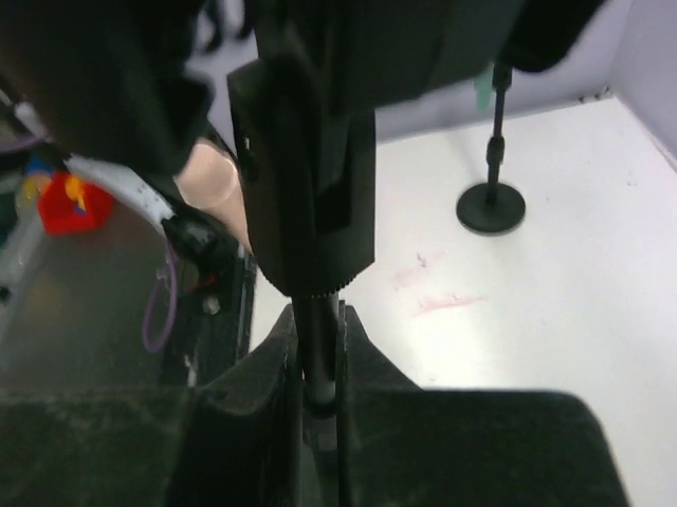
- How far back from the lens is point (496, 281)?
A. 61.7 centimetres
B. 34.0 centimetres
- A
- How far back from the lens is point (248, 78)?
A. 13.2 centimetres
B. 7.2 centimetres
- B
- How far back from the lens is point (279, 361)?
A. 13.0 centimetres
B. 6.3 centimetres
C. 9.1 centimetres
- C
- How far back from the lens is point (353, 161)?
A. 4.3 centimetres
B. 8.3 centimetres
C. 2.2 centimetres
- B
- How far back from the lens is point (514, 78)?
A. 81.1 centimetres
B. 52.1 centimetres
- A
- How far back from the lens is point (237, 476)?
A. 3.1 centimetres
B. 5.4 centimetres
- B
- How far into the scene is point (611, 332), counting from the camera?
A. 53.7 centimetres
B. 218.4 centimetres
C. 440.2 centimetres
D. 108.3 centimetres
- A
